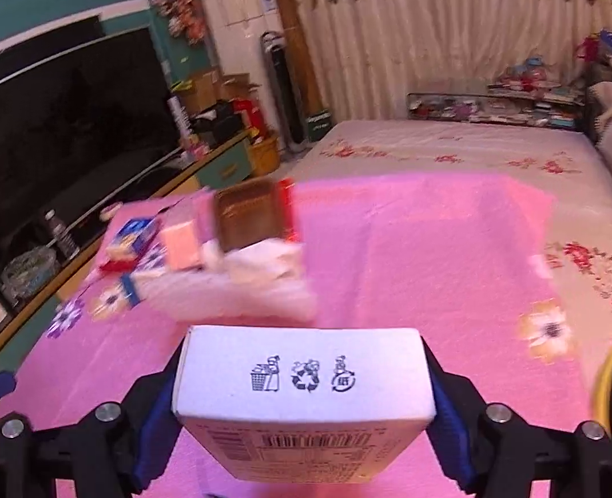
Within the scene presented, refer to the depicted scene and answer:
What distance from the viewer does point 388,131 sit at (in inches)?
87.08

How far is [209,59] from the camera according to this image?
2.41 meters

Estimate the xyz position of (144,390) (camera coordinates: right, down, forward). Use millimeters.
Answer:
(-43, 37, 81)

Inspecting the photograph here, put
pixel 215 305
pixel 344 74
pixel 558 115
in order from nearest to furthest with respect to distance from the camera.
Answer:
pixel 215 305
pixel 558 115
pixel 344 74

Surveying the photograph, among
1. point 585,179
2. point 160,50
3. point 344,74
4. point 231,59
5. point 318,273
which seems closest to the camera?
point 318,273

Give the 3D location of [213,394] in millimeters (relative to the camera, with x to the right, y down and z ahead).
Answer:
(-24, 38, 84)

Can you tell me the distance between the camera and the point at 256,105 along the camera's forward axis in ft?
7.75

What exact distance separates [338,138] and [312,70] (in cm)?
87.5

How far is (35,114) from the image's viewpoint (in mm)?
1222

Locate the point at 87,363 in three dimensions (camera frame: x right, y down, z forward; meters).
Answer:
(-0.244, 0.127, 0.323)

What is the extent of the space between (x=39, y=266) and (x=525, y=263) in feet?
5.13

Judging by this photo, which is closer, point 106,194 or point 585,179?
point 585,179

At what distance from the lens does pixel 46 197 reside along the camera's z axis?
1.34 metres

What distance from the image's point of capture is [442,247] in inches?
13.72

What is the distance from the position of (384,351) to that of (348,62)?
2950 millimetres

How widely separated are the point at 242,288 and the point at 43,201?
1.61 metres

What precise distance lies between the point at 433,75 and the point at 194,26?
185.8 cm

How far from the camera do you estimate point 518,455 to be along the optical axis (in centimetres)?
5.5

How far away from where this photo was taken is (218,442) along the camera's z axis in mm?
94

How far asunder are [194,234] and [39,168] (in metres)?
1.51

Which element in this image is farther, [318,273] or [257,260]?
[318,273]

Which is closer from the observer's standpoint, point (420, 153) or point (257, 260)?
point (257, 260)

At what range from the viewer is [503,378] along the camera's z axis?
0.730 feet
